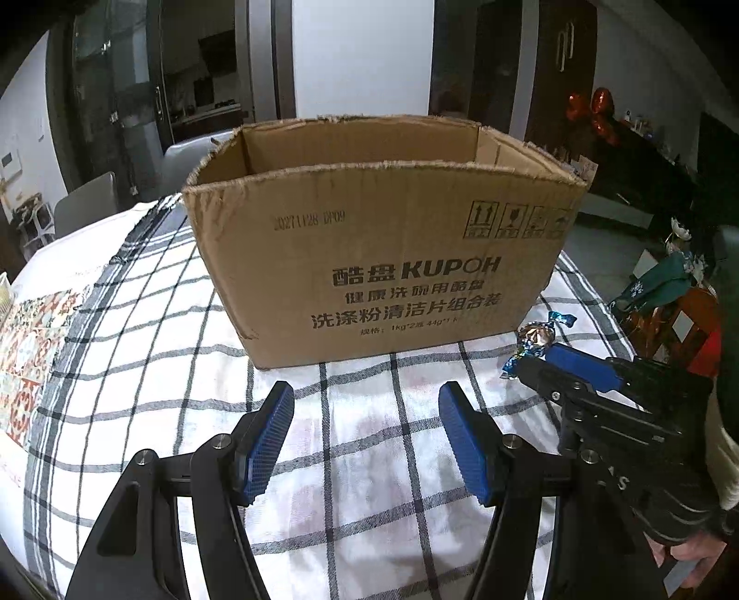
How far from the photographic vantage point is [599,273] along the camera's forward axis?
155.1 cm

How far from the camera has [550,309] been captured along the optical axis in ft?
0.854

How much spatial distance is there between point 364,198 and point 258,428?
101mm

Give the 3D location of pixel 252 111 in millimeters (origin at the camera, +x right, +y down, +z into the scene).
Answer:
(-599, -1074, 1133)

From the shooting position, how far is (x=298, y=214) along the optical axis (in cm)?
11.8

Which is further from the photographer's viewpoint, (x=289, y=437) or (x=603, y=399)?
(x=289, y=437)

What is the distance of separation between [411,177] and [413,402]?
0.493ft

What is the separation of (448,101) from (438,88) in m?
0.203

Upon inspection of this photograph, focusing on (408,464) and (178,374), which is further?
(178,374)

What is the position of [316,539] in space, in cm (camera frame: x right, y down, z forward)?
(-3.0, 13.6, 13.0)

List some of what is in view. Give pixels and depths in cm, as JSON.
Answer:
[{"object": "open cardboard box", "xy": [383, 258], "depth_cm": 14.6}, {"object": "candy", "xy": [536, 339], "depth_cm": 15.0}]

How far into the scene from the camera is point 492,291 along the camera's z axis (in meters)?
0.185

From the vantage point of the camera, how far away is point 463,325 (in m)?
0.211

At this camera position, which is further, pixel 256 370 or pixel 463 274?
pixel 256 370

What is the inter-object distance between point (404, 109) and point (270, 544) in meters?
1.421

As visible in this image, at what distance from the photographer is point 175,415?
17.9cm

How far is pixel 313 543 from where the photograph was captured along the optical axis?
12.7 cm

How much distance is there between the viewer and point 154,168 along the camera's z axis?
3.663 feet
